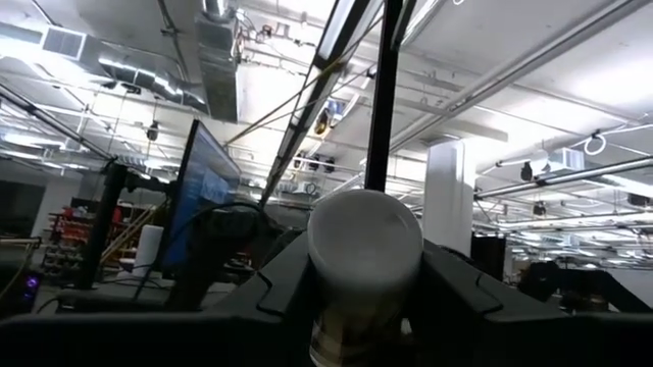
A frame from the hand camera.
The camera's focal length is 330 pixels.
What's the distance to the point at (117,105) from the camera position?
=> 446 centimeters
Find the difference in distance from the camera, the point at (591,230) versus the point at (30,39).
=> 216 centimeters
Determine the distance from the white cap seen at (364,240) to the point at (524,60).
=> 315 centimeters
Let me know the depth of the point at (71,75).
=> 373 centimeters
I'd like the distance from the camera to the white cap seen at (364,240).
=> 9 centimeters
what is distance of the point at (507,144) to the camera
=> 423 centimeters
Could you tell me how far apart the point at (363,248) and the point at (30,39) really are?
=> 459 centimeters
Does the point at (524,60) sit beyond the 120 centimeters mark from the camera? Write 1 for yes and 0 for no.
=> 1
